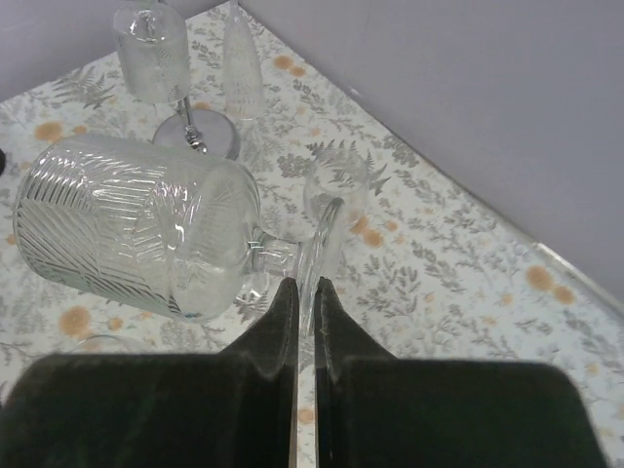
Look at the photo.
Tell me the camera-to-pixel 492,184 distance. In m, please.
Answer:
0.618 m.
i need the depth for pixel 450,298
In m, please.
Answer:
0.556 m.
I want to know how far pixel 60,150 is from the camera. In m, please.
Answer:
0.143 m.
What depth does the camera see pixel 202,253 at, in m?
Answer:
0.130 m.
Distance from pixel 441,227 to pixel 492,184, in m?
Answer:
0.112 m.
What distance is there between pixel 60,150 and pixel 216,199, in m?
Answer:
0.066 m.
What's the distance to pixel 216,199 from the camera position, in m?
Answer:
0.134 m.
